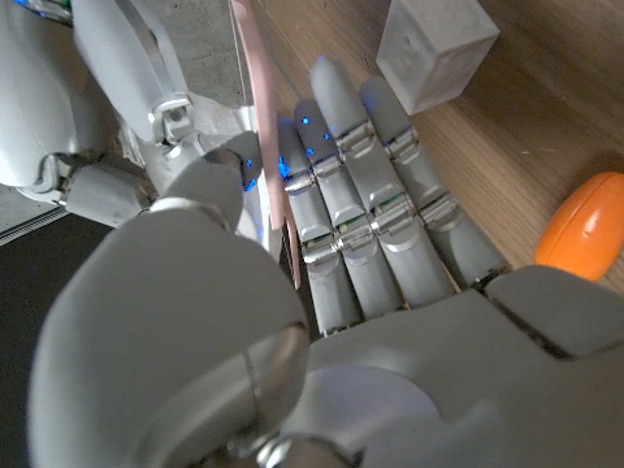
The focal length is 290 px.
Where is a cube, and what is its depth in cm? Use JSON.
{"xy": [434, 52], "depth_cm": 18.3}
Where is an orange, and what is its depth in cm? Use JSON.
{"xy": [584, 224], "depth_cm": 16.3}
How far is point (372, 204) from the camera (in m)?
0.10
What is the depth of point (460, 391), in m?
0.05
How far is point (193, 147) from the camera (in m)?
0.13
